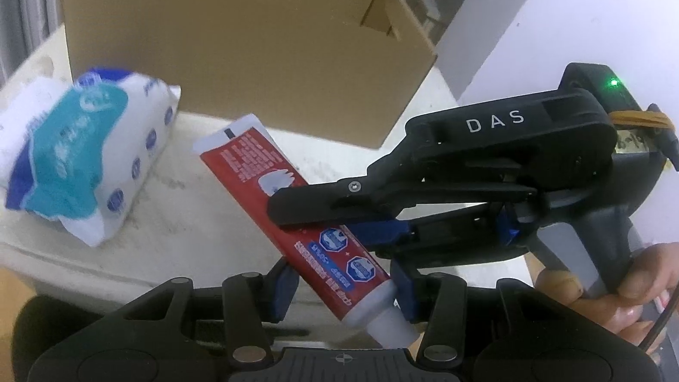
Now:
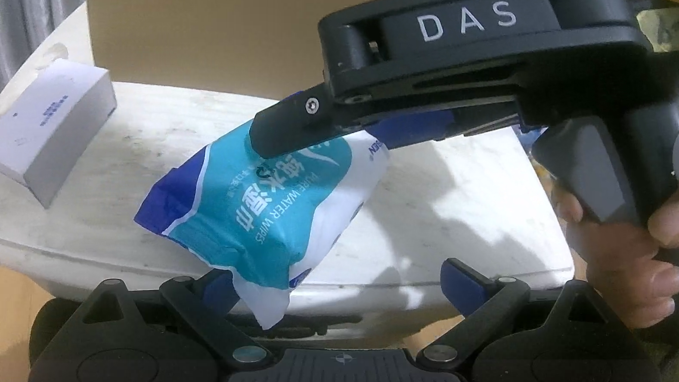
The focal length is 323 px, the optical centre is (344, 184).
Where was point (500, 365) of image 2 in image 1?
on the gripper
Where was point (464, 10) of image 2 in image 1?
moved
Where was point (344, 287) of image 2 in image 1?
hidden
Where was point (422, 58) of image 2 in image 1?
moved
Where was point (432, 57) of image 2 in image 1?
moved
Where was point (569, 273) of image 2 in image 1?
hidden
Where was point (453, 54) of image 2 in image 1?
moved
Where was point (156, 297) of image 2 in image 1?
on the gripper
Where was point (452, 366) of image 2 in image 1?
on the gripper
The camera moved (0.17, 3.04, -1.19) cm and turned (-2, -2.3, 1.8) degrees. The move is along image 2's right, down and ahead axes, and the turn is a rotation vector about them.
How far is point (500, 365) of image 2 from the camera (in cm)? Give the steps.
Match in image 1: it moves with the camera, so can't triangulate
Depth by eye ≈ 5.2 cm
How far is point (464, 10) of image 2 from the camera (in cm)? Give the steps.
Match in image 1: it moved, so can't triangulate
Depth by eye ≈ 6.3 cm
